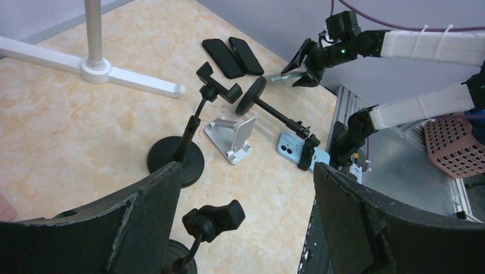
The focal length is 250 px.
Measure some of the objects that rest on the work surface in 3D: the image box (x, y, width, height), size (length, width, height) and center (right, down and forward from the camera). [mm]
white phone stand: [204, 116, 53, 48]; [109, 65, 93]; [-18, -10, 544] mm

